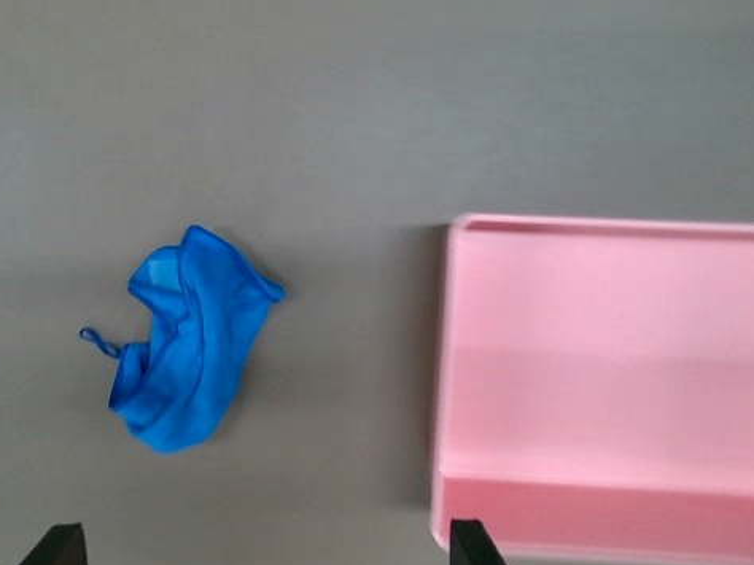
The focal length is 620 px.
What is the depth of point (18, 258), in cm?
53.8
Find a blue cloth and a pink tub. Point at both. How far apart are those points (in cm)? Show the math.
Blue cloth: at (207, 298), depth ≈ 50.0 cm
Pink tub: at (625, 405), depth ≈ 51.0 cm
Offset across the image ≈ 35.8 cm
Depth offset = 51.0 - 50.0 = 1.0 cm
Straight-line distance = √(offset across the image² + depth offset²) = √(35.8² + 1.0²) = 35.8 cm
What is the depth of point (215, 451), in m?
0.555
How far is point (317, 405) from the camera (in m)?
0.538
